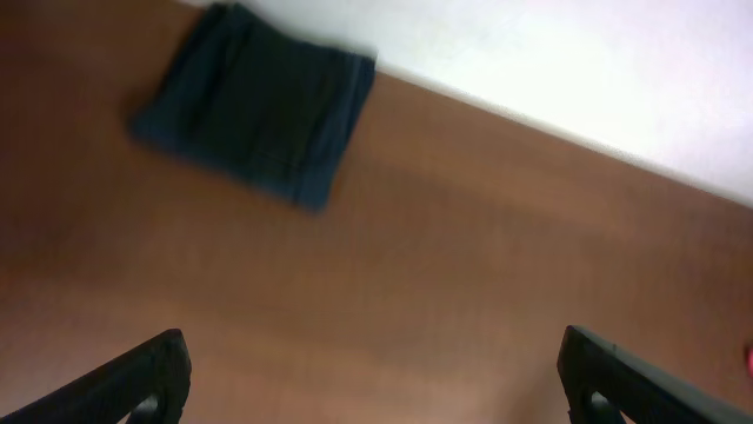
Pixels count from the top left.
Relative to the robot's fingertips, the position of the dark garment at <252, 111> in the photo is higher.
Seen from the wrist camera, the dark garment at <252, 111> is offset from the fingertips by 6.3 inches left.
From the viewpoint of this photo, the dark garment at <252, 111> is 19.0 inches away.
